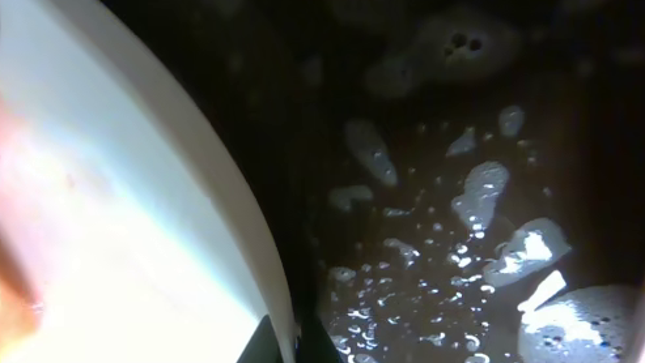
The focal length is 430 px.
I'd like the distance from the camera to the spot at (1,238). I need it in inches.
The depth is 4.3 in.
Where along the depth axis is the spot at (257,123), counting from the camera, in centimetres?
Maybe 7.6 cm.
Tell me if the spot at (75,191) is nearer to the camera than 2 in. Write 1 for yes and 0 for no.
0
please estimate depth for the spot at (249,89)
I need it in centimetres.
About 7.3 cm from the camera.
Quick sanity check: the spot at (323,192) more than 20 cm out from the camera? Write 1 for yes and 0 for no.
0
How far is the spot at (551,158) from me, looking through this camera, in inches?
It's about 2.6 in away.
